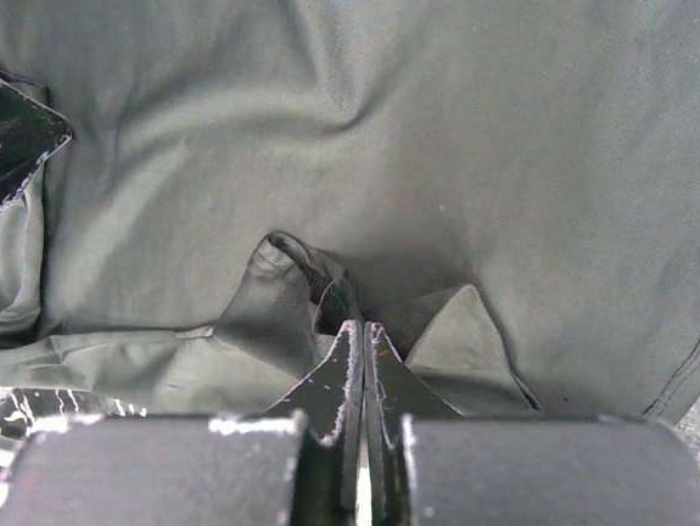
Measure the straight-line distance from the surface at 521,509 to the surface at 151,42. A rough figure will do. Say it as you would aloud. twenty-eight centimetres
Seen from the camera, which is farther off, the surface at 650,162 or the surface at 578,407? the surface at 578,407
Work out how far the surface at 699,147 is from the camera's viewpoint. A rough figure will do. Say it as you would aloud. eighteen centimetres
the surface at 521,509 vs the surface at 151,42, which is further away the surface at 151,42
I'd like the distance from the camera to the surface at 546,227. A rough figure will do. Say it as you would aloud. twenty-one centimetres
